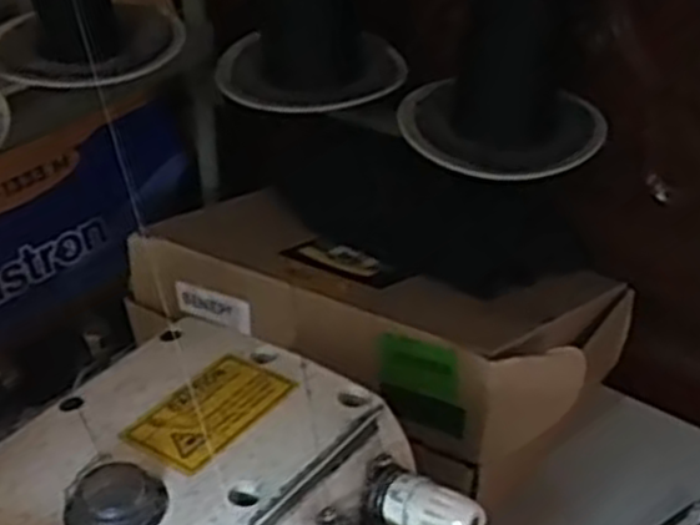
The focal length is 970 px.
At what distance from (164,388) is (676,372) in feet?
1.26

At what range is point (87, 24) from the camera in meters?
0.59

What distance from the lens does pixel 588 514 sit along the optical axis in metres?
0.57

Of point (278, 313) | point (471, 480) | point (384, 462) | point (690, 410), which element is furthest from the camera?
point (690, 410)

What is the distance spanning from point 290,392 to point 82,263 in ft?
1.20

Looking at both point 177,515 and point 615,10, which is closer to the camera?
point 177,515

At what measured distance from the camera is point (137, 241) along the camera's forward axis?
614mm

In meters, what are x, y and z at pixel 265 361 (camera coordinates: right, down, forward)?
(-0.036, 0.042, 0.405)

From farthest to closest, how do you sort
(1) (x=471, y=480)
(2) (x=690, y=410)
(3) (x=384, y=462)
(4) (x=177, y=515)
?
1. (2) (x=690, y=410)
2. (1) (x=471, y=480)
3. (3) (x=384, y=462)
4. (4) (x=177, y=515)

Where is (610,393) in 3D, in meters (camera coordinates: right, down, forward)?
(0.179, 0.090, 0.658)

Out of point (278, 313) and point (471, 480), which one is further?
point (278, 313)

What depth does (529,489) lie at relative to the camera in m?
0.57

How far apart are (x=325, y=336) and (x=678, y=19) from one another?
26.6 centimetres

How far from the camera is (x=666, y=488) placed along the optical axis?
58.5 centimetres

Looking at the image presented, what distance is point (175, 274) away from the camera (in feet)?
2.00

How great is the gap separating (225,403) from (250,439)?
2.4 cm

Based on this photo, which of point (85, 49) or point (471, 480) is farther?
point (85, 49)

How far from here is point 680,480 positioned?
589 mm

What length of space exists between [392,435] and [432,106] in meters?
0.26

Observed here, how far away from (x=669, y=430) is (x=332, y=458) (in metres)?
0.35

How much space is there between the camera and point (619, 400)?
65.4 cm

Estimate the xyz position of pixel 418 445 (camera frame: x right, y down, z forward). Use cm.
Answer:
(3.8, 10.3, 53.6)

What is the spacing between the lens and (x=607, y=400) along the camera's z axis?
655mm
